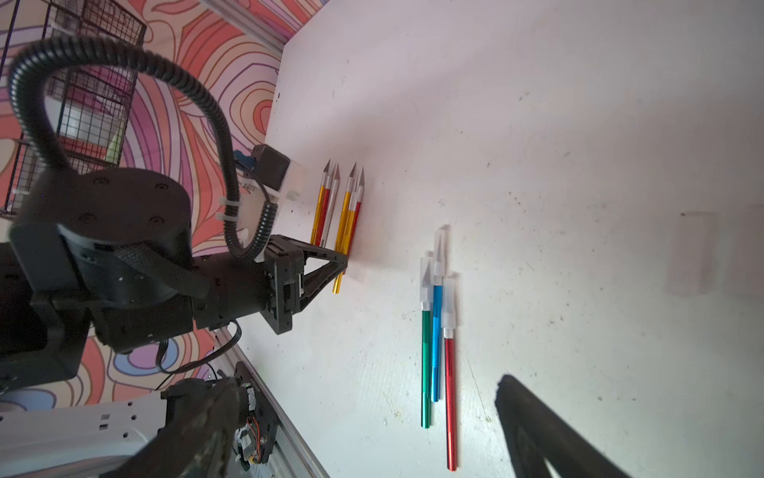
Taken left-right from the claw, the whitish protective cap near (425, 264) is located 54 millimeters to the right.
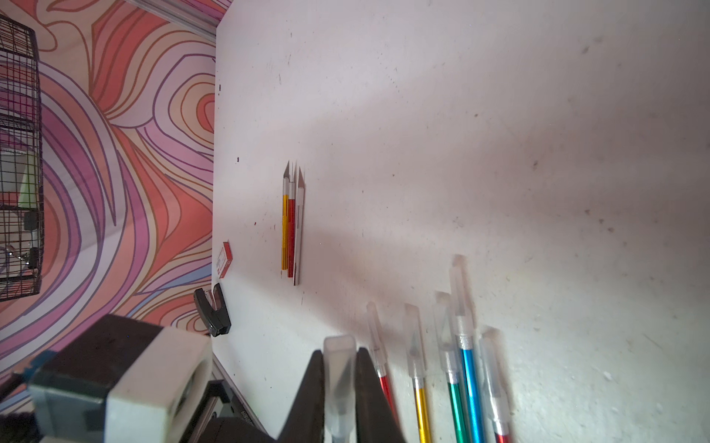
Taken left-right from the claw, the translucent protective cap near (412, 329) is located 54 millimeters to the right.
